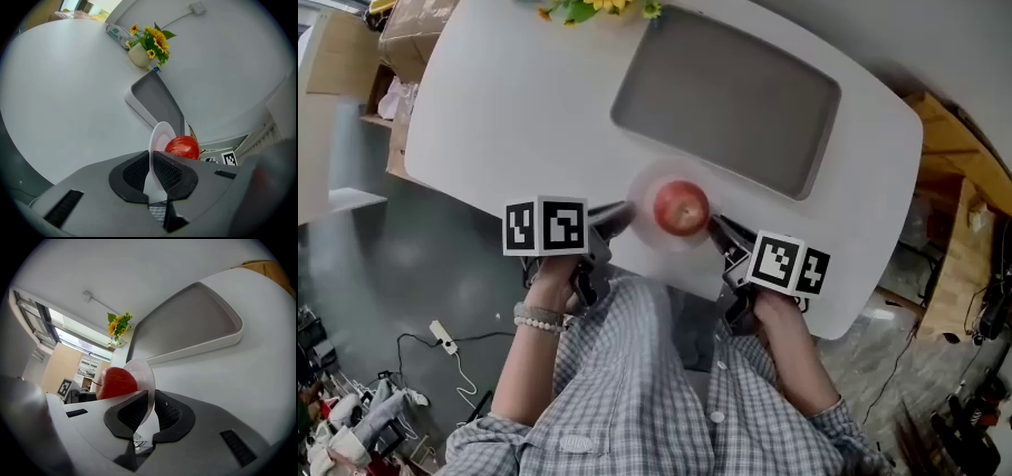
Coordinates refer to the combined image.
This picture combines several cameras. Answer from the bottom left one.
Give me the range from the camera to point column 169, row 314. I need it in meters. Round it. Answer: 0.23 m.
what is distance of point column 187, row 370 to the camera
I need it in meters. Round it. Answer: 0.14 m.
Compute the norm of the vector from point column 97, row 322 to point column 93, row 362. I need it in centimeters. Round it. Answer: 128 cm.
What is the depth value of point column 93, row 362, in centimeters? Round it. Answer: 142 cm.
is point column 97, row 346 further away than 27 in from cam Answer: Yes.
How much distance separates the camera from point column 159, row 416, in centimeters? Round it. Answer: 9 cm.
